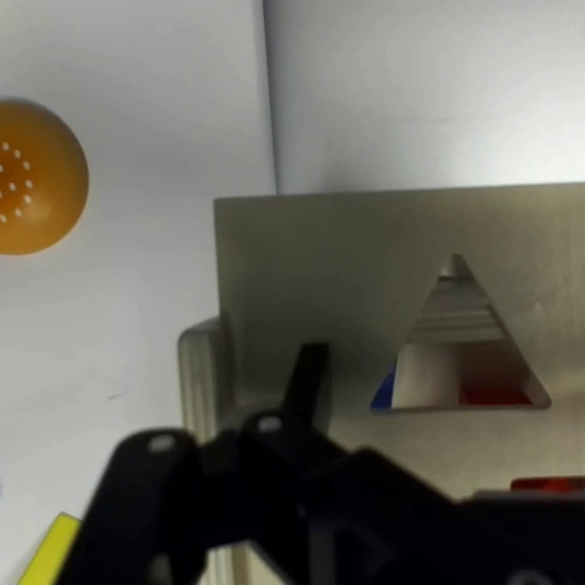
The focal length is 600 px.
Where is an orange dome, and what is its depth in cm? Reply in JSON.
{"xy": [6, 165], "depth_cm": 25.9}
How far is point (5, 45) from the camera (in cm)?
27.1
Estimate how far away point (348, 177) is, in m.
0.268
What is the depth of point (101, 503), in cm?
9.3
